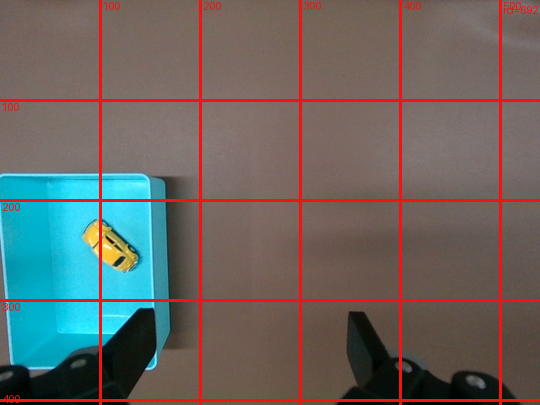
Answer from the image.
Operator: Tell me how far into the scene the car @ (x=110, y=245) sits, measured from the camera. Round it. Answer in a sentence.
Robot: That's 23 inches.
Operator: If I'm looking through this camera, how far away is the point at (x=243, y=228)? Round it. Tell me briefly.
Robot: 24 inches from the camera.
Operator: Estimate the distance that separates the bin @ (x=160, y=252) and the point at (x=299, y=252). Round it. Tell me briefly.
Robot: Around 10 inches, point to point.
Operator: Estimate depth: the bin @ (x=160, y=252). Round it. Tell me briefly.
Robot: 22 inches or so.
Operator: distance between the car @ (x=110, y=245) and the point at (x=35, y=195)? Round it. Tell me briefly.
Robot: Somewhere around 6 inches.
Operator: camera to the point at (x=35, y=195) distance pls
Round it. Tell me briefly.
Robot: Close to 23 inches.
